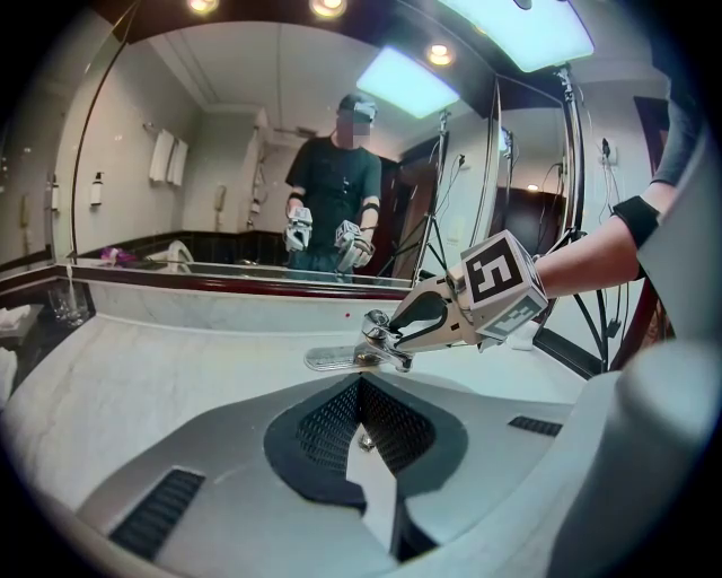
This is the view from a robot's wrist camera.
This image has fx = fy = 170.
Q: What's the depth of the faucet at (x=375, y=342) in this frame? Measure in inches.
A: I'd say 12.6 in.
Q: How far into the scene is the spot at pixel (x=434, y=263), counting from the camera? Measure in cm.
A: I'd say 109.7 cm.
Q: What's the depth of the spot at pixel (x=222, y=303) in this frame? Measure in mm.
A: Close to 305 mm.
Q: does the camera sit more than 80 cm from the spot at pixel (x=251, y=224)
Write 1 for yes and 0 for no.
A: 1
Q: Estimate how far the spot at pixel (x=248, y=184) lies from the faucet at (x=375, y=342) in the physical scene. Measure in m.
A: Just about 2.057 m.
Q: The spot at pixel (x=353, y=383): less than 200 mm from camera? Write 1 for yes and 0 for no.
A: 1
